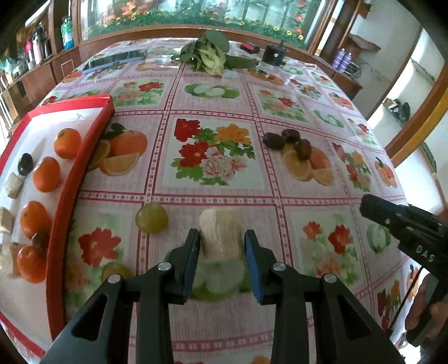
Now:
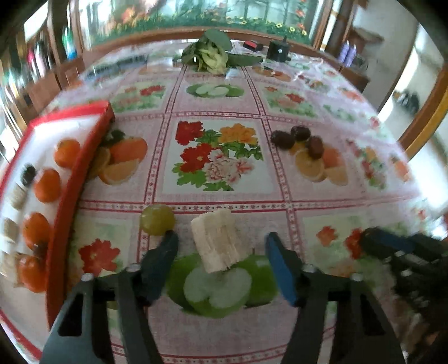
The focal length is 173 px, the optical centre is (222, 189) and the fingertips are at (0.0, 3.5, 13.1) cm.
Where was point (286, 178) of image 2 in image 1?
[276, 176]
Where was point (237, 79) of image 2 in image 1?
[233, 81]
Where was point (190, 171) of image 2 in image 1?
[188, 166]
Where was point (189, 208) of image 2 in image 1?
[187, 200]
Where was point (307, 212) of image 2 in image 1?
[294, 208]
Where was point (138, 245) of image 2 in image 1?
[138, 234]
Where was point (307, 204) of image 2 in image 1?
[295, 200]
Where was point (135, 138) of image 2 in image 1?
[135, 132]
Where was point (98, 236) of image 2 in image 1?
[98, 225]
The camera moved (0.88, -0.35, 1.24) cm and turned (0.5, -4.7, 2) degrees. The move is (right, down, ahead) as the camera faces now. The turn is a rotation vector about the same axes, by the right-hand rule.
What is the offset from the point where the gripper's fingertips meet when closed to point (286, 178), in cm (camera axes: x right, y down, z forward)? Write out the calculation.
Match in image 1: (276, 176)
Lens distortion: small
Without the rotation = (276, 176) rotated by (-0.5, 4.7, -2) degrees = (291, 175)
Disparity in x = 291 - 286 = 5 px, too small to triangulate
Depth ≈ 15.7 cm
Right of the camera ≈ 6.1 cm
Down from the camera ≈ -1.0 cm
Offset = (right, down, depth) - fingertips = (6.1, -1.0, 15.7) - (0.0, 3.5, 13.1) = (6.1, -4.5, 2.6) cm
Between the fingers? no
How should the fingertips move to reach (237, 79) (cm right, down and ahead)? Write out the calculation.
Match in image 1: (233, 81)
Lens distortion: too large to triangulate
Depth ≈ 25.1 cm
Right of the camera ≈ 2.6 cm
Down from the camera ≈ -18.6 cm
Offset = (right, down, depth) - fingertips = (2.6, -18.6, 25.1) - (0.0, 3.5, 13.1) = (2.6, -22.1, 12.0) cm
Between the fingers? no
